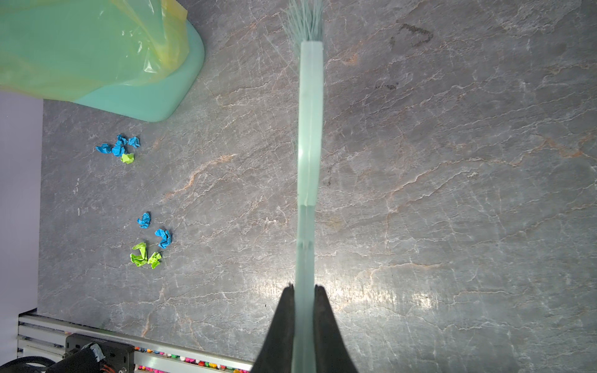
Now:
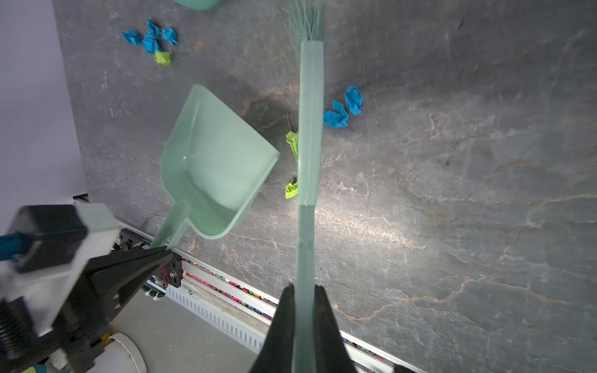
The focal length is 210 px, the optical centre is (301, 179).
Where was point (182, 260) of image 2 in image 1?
[134, 351]
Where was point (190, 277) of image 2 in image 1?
[143, 371]
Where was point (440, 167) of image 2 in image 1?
[326, 187]
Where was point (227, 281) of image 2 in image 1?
[182, 359]
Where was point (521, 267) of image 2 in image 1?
[400, 246]
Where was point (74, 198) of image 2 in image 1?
[19, 316]
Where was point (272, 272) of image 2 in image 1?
[224, 327]
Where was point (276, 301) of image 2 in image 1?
[232, 364]
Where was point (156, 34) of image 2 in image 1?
[123, 143]
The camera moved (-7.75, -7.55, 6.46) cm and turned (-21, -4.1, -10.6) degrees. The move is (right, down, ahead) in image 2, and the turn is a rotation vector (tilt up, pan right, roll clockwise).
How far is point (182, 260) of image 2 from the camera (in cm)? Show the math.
Same point in image 1: (134, 351)
Lens distortion: small, but non-square pixels can throw off triangulation
Estimated depth ≈ 43.3 cm
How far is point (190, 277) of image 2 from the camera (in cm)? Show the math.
Same point in image 1: (143, 371)
Lens distortion: small, but non-square pixels can throw off triangulation
Estimated depth ≈ 43.3 cm
